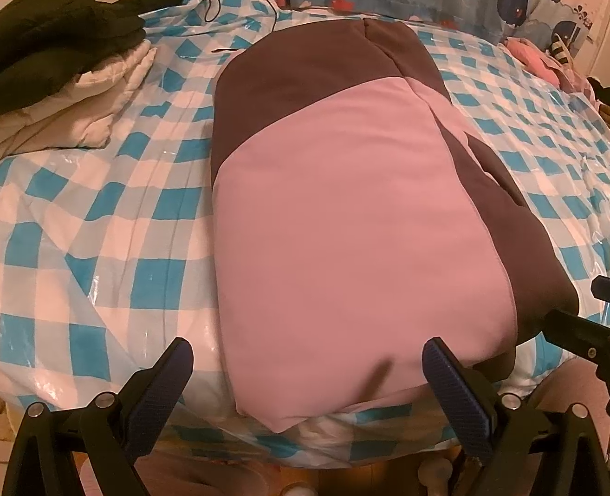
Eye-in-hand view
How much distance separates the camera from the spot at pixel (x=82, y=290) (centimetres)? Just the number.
24.4

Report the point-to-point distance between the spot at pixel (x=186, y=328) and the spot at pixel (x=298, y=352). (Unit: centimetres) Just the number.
14.7

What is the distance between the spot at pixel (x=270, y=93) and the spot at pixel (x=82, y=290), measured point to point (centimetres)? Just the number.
27.8

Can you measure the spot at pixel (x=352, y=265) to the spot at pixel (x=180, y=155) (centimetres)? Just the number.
35.9

